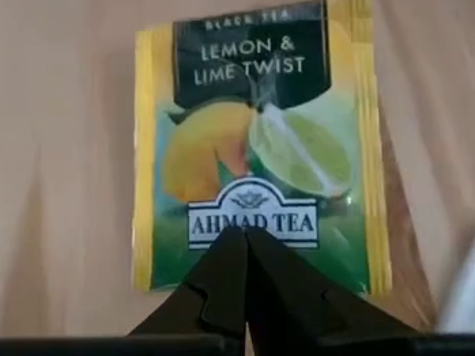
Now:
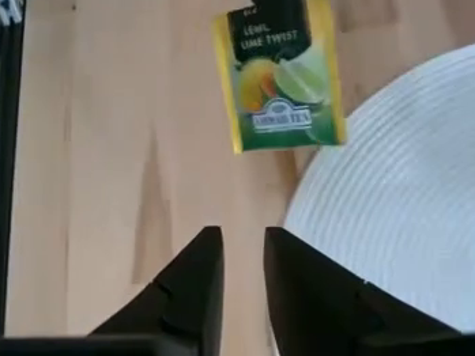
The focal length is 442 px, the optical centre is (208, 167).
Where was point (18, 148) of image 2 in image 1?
out of view
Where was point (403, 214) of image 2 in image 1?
out of view
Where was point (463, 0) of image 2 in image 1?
out of view
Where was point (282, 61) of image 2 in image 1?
moved
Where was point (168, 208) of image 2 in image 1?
out of view
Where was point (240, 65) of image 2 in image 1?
moved
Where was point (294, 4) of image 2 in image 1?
moved
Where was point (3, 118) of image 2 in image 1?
out of view
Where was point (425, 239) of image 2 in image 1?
out of view
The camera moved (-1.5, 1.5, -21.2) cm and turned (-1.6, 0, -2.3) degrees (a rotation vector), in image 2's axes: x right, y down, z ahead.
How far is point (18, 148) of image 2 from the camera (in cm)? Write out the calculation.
Match in image 1: out of view, so can't triangulate
Depth: about 36.5 cm
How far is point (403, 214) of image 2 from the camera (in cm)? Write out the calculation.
Match in image 1: out of view, so can't triangulate
Depth: about 28.5 cm
